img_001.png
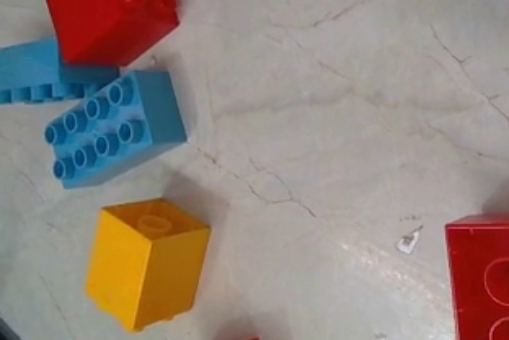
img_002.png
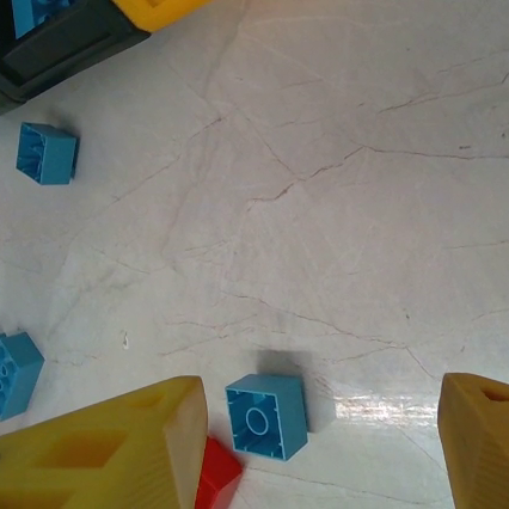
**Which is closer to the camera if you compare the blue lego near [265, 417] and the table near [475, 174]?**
The table

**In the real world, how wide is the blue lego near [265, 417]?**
3.7 cm

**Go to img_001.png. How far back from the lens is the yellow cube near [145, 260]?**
23.7 cm

